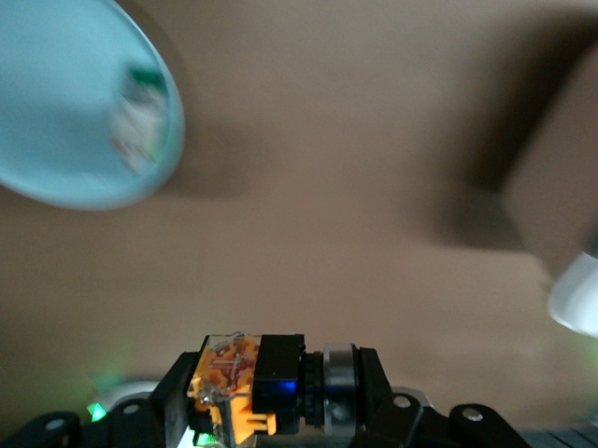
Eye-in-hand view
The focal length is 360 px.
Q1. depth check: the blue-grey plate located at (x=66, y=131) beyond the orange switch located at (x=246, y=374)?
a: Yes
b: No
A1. a

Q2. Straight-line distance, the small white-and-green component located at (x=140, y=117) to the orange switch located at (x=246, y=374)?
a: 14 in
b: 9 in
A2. b

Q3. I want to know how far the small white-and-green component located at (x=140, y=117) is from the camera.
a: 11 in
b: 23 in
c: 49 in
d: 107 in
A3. a

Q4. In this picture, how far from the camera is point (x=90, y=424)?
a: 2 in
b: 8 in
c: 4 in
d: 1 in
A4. c

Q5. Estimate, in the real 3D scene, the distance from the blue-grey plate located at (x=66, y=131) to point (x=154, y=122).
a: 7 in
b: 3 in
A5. b

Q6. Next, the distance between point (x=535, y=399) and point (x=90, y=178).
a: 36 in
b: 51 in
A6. a

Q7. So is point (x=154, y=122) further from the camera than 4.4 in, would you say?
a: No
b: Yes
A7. b

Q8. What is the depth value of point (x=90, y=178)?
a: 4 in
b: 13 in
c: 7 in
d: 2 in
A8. b

